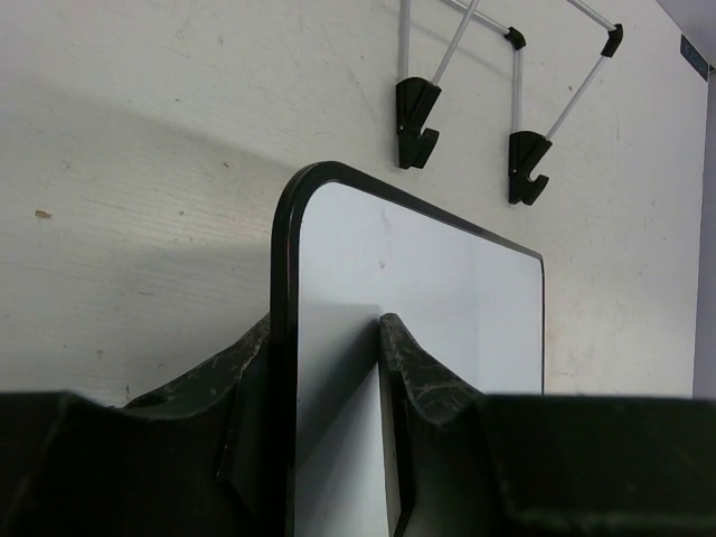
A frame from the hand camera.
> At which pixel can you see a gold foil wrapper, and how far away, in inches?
I can't find the gold foil wrapper in this picture.
